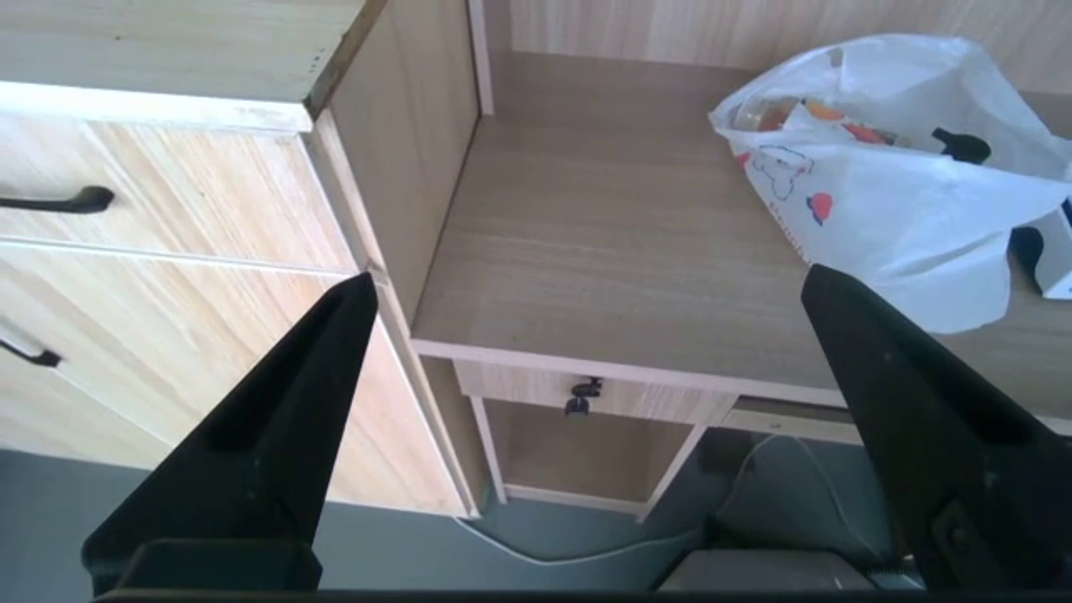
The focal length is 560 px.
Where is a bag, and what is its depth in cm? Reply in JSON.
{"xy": [901, 215], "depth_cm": 42.5}
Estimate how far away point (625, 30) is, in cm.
70.4
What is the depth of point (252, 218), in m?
0.366
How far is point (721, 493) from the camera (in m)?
1.105
